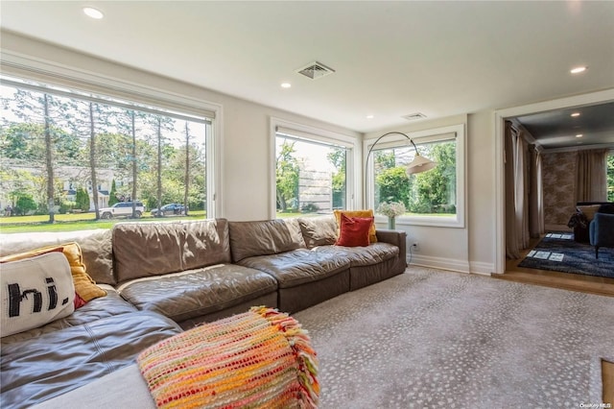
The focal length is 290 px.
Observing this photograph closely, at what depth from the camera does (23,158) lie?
215cm

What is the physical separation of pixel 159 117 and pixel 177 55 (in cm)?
72

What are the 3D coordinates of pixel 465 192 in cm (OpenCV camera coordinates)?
(221, -17, 407)

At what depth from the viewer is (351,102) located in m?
3.52

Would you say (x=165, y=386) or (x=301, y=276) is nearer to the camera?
(x=165, y=386)

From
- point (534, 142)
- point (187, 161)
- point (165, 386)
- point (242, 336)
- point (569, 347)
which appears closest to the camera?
point (165, 386)

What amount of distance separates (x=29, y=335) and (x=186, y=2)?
1.93 metres

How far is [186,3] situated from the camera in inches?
68.7

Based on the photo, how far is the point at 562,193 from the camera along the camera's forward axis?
7.71 metres

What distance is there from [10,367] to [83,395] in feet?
2.04

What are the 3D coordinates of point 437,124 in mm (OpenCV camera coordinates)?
(1931, -1181, 4305)

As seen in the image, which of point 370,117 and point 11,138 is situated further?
point 370,117

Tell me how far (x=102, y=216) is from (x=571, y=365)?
3598 mm

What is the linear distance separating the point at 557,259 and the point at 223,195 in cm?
519

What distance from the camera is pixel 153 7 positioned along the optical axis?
5.85 feet

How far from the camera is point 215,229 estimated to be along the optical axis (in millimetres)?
2908

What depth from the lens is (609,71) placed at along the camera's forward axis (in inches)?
105

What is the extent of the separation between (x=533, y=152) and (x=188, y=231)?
23.6ft

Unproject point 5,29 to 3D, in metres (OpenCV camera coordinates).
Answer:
(-2.07, -1.20, 2.00)

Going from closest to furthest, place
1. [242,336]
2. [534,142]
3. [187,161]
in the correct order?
[242,336], [187,161], [534,142]

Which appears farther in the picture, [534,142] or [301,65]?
[534,142]

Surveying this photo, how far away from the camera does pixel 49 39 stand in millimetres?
2137

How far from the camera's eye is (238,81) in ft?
9.47
